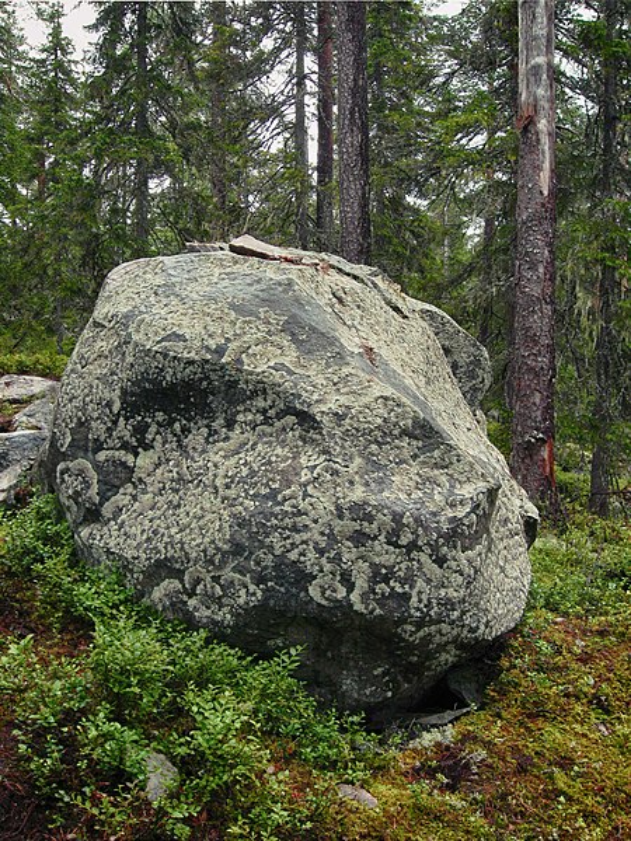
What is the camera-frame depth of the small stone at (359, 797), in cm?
352.3
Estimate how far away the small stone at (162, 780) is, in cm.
311.5
